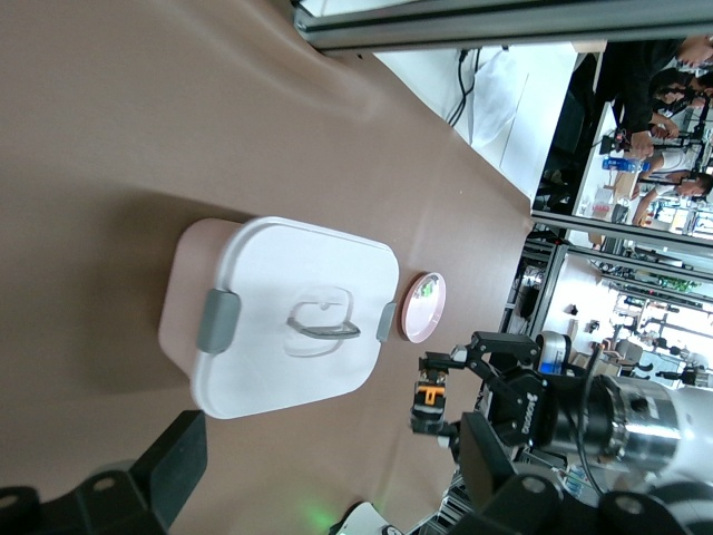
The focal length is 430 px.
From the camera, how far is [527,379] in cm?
38.8

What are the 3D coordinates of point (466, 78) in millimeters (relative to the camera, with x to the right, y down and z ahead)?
(248, -452, 1003)

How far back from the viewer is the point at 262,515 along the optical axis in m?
0.82

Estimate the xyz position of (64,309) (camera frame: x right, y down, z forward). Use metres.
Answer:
(-0.323, 0.040, 0.467)

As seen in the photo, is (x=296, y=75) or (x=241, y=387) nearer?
(x=241, y=387)

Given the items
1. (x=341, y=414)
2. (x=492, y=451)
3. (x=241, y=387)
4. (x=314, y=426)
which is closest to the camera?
(x=492, y=451)

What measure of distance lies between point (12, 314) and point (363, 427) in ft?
2.51

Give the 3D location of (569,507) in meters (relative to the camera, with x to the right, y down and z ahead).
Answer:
(0.050, 0.056, 0.102)

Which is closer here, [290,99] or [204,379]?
[204,379]

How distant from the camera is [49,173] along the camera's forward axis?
428 millimetres

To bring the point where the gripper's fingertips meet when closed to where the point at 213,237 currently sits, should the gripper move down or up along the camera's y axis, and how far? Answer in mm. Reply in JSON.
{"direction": "up", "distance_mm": 101}

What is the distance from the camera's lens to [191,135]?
20.83 inches

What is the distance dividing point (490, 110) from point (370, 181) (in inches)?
20.54

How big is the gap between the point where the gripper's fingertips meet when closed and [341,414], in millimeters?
813

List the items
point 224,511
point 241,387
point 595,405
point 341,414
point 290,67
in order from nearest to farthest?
1. point 595,405
2. point 241,387
3. point 290,67
4. point 224,511
5. point 341,414

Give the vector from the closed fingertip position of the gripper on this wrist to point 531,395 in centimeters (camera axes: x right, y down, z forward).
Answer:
(16.3, 4.7, 21.8)

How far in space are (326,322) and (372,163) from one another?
362 millimetres

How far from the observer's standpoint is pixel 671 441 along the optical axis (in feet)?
1.10

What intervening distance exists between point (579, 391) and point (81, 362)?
525 mm

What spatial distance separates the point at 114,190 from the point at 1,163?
0.10 metres

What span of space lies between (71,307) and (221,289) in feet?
0.59

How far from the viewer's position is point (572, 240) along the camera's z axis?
6.979ft

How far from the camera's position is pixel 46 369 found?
0.47 meters

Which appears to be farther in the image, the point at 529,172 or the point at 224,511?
the point at 529,172

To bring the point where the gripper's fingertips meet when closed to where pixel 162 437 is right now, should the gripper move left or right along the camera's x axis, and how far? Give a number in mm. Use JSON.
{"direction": "left", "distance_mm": 49}

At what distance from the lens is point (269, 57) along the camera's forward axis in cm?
58.6

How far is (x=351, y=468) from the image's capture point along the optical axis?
1032 mm
